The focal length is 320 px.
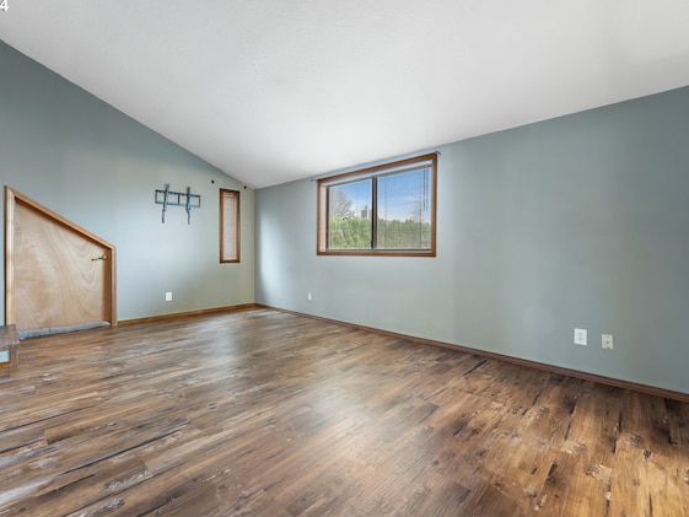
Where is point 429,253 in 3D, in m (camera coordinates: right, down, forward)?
(0.94, -0.05, 3.56)

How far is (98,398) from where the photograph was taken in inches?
87.3

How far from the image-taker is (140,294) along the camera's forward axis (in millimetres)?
4594

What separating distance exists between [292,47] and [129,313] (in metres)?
4.03

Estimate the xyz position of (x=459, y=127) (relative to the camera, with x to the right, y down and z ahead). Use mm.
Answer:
(1115, -1270, 3108)

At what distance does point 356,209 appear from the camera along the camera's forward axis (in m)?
4.49

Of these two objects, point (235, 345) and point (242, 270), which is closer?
point (235, 345)

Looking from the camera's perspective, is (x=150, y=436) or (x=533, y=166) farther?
(x=533, y=166)

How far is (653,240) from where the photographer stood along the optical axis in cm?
235

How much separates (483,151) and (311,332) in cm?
283

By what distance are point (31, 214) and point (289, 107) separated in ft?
11.1

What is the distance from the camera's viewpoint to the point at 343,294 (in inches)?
178

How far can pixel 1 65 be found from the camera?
11.6 ft

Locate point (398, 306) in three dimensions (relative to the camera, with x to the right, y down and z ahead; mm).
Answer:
(649, 574, 3872)

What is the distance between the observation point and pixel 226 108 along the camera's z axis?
371 cm

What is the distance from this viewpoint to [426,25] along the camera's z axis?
2200mm

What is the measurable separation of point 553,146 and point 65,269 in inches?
222

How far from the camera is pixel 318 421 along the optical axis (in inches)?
76.2

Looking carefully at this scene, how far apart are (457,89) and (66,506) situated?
3439 mm

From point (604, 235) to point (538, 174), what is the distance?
718 millimetres

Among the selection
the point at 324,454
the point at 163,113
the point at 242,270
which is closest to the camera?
the point at 324,454

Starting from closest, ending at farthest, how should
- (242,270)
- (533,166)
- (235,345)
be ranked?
(533,166), (235,345), (242,270)

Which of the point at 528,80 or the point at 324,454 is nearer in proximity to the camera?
the point at 324,454
